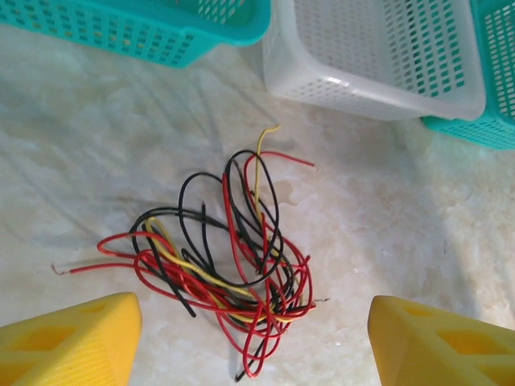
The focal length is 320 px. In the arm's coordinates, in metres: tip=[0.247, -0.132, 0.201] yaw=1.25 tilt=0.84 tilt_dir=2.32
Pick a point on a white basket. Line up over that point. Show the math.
White basket: at (380, 59)
Where the gripper would land: (145, 289)
Gap right in the image ≈ 0.285 m
Gap up in the image ≈ 0.303 m
Image right, in the arm's axes = (cos(yaw), sin(yaw)) = (cos(1.25), sin(1.25)) = (0.315, 0.949)
Image up, in the arm's axes = (-sin(yaw), cos(yaw)) = (-0.949, 0.315)
Move = gap right × image right + gap up × image up = 0.285 × (0.315, 0.949) + 0.303 × (-0.949, 0.315) = (-0.198, 0.366) m
New position = tip + move = (0.247, -0.132) + (-0.198, 0.366) = (0.049, 0.234) m
Distance to move = √((-0.198)² + 0.366²) = 0.416 m
Lined up before the move (within 0.02 m)? 0.416 ≥ 0.02, so no
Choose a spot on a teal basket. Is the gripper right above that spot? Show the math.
Teal basket: at (143, 35)
Where the gripper would land: (145, 289)
Gap right in the image ≈ -0.027 m
Gap up in the image ≈ 0.186 m
Image right, in the arm's axes = (cos(yaw), sin(yaw)) = (cos(1.25), sin(1.25)) = (0.315, 0.949)
Image up, in the arm's axes = (-sin(yaw), cos(yaw)) = (-0.949, 0.315)
Move = gap right × image right + gap up × image up = -0.027 × (0.315, 0.949) + 0.186 × (-0.949, 0.315) = (-0.185, 0.033) m
New position = tip + move = (0.247, -0.132) + (-0.185, 0.033) = (0.062, -0.099) m
Distance to move = √((-0.185)² + 0.033²) = 0.188 m
Lined up (within 0.02 m)? 0.188 ≥ 0.02, so no
